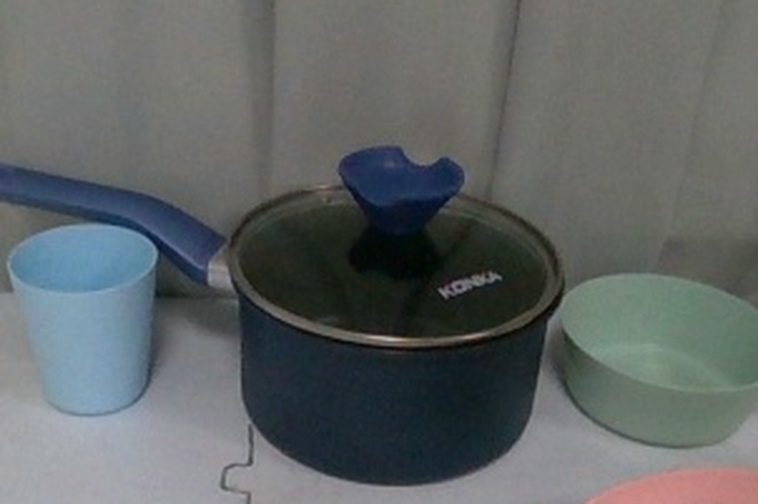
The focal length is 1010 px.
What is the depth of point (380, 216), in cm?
48.3
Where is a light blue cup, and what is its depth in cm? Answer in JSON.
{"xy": [99, 309], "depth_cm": 49.5}
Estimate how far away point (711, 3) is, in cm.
50.8
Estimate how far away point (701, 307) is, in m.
0.584
